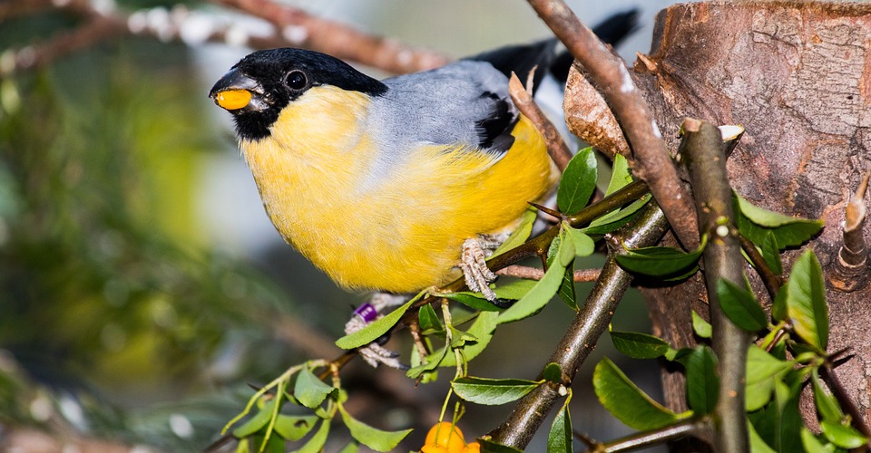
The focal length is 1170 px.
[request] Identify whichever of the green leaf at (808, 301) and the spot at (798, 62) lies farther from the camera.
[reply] The spot at (798, 62)
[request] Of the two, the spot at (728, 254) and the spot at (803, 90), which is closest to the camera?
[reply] The spot at (728, 254)
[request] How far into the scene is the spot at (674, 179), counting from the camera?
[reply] 12.7 inches
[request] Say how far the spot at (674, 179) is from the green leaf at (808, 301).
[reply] 2.0 inches
